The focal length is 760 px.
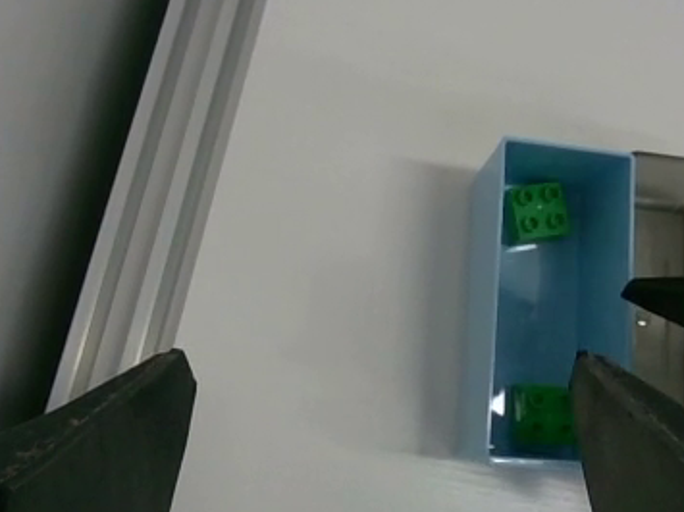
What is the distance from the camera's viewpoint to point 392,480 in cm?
41.6

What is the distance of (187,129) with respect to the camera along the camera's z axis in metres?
0.466

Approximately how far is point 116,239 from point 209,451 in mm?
139

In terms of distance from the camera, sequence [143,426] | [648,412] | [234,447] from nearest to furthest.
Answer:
[648,412]
[143,426]
[234,447]

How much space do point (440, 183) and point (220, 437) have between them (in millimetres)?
194

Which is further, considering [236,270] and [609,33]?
[609,33]

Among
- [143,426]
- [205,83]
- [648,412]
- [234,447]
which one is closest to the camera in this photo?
[648,412]

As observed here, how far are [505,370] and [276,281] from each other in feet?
0.464

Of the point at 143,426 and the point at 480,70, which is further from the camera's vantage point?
the point at 480,70

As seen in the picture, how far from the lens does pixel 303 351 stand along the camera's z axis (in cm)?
42.9

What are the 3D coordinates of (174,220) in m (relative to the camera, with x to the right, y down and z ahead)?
(-0.096, -0.020, 0.449)

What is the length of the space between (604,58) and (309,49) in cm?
19.2

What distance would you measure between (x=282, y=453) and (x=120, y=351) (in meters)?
0.110

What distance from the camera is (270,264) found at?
1.438ft

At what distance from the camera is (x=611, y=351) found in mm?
390

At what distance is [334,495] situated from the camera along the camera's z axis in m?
0.413

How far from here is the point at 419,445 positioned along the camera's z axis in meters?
0.421

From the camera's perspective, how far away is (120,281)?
45.1cm

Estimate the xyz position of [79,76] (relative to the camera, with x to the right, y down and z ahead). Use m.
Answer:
(-0.161, -0.111, 0.485)

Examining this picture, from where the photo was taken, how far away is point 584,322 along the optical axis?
16.72 inches

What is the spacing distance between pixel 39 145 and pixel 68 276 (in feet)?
0.353

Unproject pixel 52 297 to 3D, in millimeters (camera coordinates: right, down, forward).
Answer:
(-189, 28, 515)

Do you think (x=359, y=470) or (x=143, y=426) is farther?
(x=359, y=470)
